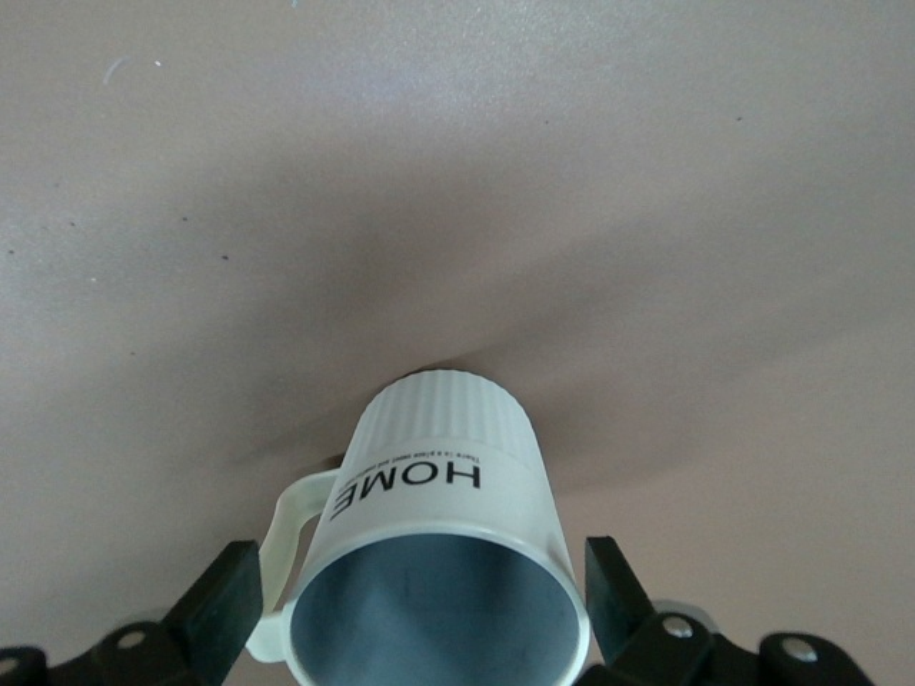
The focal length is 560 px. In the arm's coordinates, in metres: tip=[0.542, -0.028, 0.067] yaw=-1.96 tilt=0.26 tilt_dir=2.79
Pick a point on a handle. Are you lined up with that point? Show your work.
Handle: pixel (300, 503)
Where the gripper would land: (431, 419)
Offset right in the picture: about -0.054 m
Offset up in the picture: about -0.029 m
Picture right, in the arm's axes = (cos(yaw), sin(yaw)) = (cos(-1.96), sin(-1.96)) = (-0.379, -0.925)
Picture up, in the arm's axes = (-sin(yaw), cos(yaw)) = (0.925, -0.379)
Move = offset right * picture right + offset up * picture up = -0.054 * (-0.379, -0.925) + (-0.029) * (0.925, -0.379) = (-0.006, 0.061) m
New position = tip + move = (0.542, -0.028) + (-0.006, 0.061) = (0.536, 0.033) m
Distance to move = sqrt((-0.006)^2 + 0.061^2) = 0.061 m
Lined up (within 0.02 m)? 0.061 >= 0.02, so no
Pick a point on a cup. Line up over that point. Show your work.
Cup: pixel (436, 579)
Where the gripper would land: (431, 419)
Offset right in the picture: about 0.002 m
Offset up in the picture: about -0.041 m
Picture right, in the arm's axes = (cos(yaw), sin(yaw)) = (cos(-1.96), sin(-1.96)) = (-0.379, -0.925)
Picture up, in the arm's axes = (-sin(yaw), cos(yaw)) = (0.925, -0.379)
Move = offset right * picture right + offset up * picture up = 0.002 * (-0.379, -0.925) + (-0.041) * (0.925, -0.379) = (-0.039, 0.014) m
New position = tip + move = (0.542, -0.028) + (-0.039, 0.014) = (0.503, -0.014) m
Distance to move = sqrt((-0.039)^2 + 0.014^2) = 0.041 m
Lined up before the move (within 0.02 m)? 0.041 >= 0.02, so no
